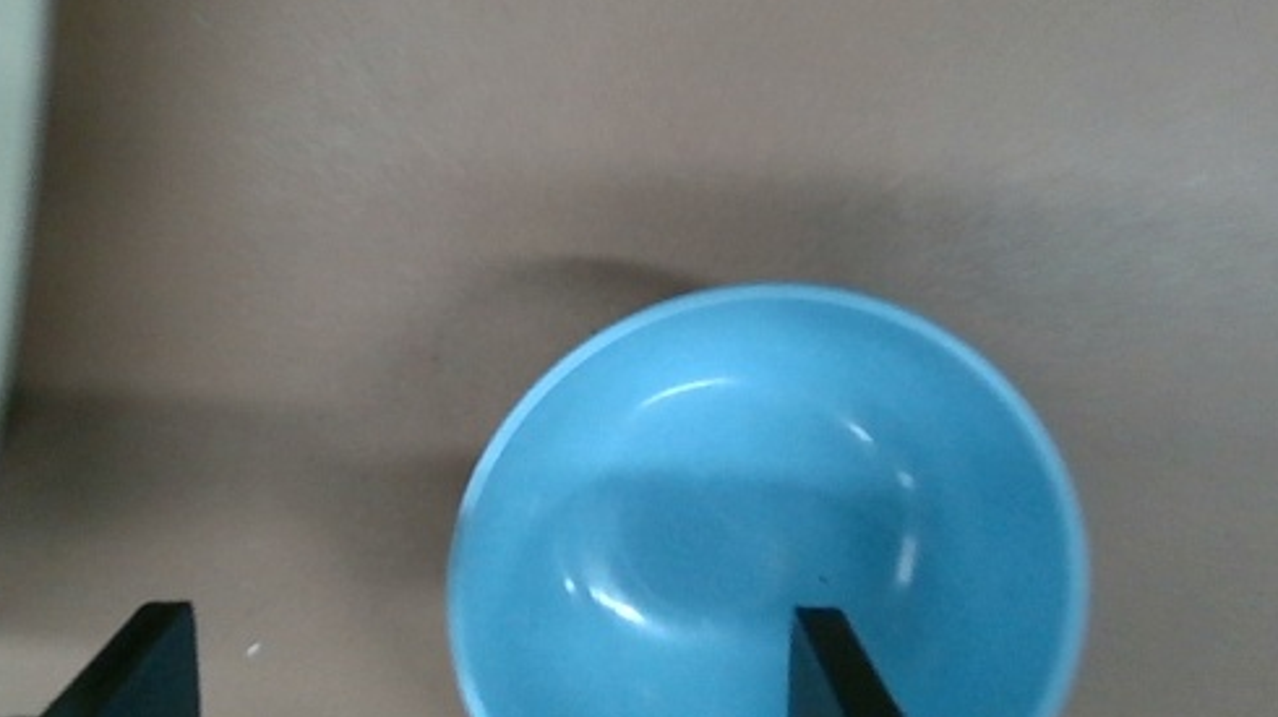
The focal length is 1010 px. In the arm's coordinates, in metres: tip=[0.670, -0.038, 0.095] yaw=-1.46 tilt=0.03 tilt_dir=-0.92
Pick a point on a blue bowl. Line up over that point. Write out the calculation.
Blue bowl: at (768, 574)
Spot straight below the gripper: (503, 536)
Offset right in the picture ≈ 0.067 m
Offset up in the picture ≈ -0.021 m
Picture right, in the arm's axes = (cos(yaw), sin(yaw)) = (cos(-1.46), sin(-1.46)) = (0.111, -0.994)
Picture up, in the arm's axes = (-sin(yaw), cos(yaw)) = (0.994, 0.111)
Move = offset right × picture right + offset up × picture up = 0.067 × (0.111, -0.994) + (-0.021) × (0.994, 0.111) = (-0.013, -0.069) m
New position = tip + move = (0.670, -0.038) + (-0.013, -0.069) = (0.657, -0.107) m
Distance to move = √((-0.013)² + (-0.069)²) = 0.070 m
Lined up before moving (within 0.02 m)? 0.070 ≥ 0.02, so no
